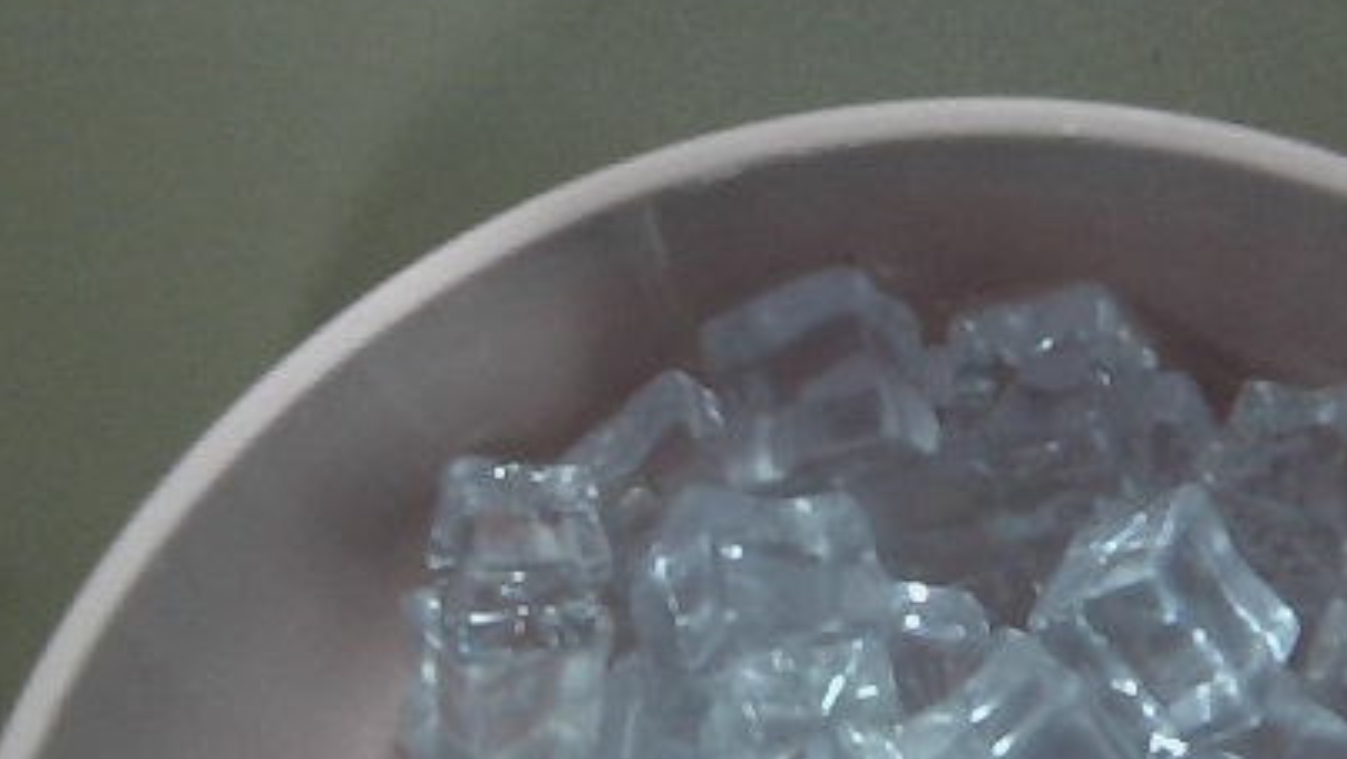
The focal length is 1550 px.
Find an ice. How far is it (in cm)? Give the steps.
Position in the image: (1151, 603)
Endpoints: (1088, 529), (1258, 708)
Size in pixels = sqrt((1258 - 1088)^2 + (708 - 529)^2) = 247 px
True size ≈ 2.9 cm
Depth = focal length * true size / size in pixels = 1550 * 2.9 / 247 = 18.2 cm
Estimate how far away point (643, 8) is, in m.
0.237
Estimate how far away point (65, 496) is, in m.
0.238
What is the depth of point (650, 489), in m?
0.191
